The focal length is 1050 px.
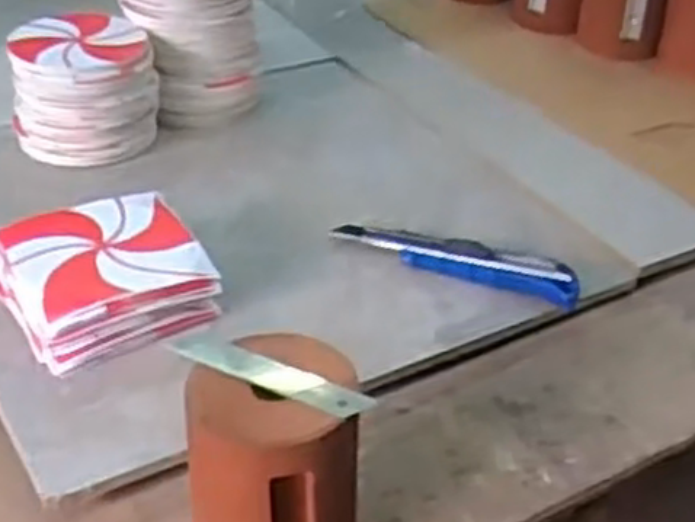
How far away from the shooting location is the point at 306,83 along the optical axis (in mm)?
911

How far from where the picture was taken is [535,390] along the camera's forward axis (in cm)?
62.5

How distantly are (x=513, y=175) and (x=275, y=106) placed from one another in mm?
207

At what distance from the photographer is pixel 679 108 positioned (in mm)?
930

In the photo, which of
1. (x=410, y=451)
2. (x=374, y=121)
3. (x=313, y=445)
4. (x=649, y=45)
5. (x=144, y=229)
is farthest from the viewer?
(x=649, y=45)

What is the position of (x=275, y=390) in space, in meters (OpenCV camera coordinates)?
(-0.032, 0.058, 0.472)

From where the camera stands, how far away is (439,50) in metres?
1.017

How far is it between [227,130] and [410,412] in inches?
12.83

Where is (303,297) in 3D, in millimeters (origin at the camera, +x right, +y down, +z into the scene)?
(-28, 23, 673)

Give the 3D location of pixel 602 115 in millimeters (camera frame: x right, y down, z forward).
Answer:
(230, -131, 942)

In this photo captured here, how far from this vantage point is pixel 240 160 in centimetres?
79.8

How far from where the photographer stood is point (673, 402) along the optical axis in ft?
2.043

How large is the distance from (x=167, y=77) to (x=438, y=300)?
0.300m

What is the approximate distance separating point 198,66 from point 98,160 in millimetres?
106

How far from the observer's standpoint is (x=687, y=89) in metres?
0.941

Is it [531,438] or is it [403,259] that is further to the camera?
[403,259]

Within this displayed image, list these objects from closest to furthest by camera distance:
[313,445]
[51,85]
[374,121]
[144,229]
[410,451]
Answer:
[313,445] → [410,451] → [144,229] → [51,85] → [374,121]

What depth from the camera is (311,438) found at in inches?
17.86

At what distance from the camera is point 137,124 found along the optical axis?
79.8cm

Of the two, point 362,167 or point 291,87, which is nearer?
point 362,167

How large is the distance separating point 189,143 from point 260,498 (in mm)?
415

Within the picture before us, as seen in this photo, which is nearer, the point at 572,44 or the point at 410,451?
the point at 410,451

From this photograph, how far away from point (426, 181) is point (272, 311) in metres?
0.202
